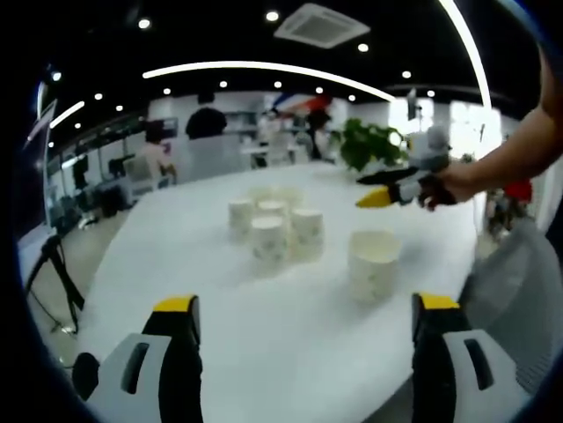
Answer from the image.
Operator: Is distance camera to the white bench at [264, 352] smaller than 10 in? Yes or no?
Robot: Yes.
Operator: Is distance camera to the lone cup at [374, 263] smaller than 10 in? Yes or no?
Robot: Yes.
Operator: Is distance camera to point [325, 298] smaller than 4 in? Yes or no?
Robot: No.
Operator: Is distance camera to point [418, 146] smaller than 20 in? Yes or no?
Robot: Yes.
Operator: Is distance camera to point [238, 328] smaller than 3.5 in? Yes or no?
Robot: No.
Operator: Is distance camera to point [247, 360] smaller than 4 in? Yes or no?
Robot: No.
